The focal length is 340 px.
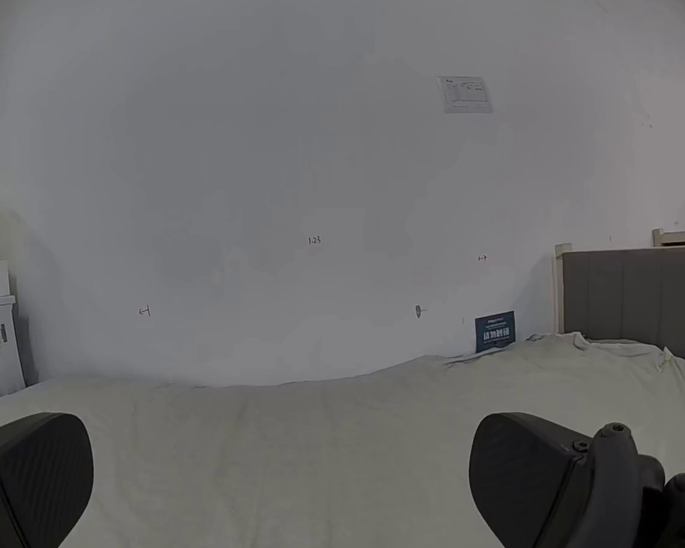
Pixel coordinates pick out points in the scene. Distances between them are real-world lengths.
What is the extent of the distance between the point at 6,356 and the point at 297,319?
1.165 metres

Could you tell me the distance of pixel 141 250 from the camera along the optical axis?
3.567ft

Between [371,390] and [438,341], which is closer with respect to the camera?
[371,390]

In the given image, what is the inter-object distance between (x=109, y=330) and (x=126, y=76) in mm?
1055

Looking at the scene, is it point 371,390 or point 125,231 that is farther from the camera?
point 125,231

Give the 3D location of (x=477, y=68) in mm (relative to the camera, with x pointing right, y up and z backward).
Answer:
(601, 829, -1199)

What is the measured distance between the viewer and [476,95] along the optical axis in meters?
1.202

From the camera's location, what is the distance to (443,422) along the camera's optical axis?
2.315ft

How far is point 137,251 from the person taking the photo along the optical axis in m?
1.086

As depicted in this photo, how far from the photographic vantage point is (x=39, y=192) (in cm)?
102.2

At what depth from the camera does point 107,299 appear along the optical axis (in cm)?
107.8

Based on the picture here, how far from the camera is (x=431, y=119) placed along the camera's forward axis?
3.884 ft

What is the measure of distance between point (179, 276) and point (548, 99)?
171.8 cm

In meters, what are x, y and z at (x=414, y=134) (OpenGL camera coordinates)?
(0.281, 0.503, -1.179)

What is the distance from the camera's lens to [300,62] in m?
1.121

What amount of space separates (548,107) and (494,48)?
34.8 centimetres

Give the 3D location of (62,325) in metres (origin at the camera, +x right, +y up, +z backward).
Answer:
(-1.120, -0.238, -1.058)

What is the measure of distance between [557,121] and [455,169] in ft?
2.030

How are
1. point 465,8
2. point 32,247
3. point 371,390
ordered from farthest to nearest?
point 465,8, point 32,247, point 371,390

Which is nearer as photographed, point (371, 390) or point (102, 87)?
point (371, 390)

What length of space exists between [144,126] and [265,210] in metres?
0.597

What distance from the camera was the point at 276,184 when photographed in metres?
1.132

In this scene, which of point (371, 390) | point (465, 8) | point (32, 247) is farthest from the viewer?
point (465, 8)
